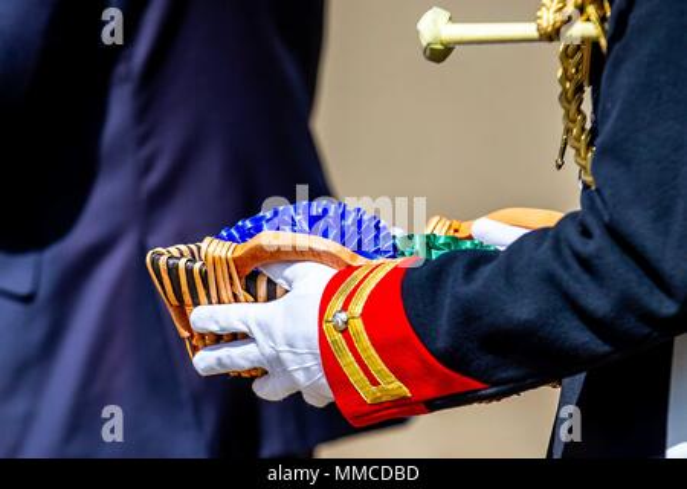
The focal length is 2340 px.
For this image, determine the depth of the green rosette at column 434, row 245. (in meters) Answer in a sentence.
In this image, the depth of the green rosette at column 434, row 245 is roughly 2.363 meters.
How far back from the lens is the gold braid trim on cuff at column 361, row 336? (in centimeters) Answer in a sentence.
From the lens, the gold braid trim on cuff at column 361, row 336 is about 212.1 centimeters away.
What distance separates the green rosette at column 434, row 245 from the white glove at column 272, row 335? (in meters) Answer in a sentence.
A string stretched from the green rosette at column 434, row 245 to the white glove at column 272, row 335 would measure 0.269 meters.
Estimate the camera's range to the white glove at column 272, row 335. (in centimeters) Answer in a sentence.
Seen from the camera, the white glove at column 272, row 335 lies at a depth of 216.1 centimeters.
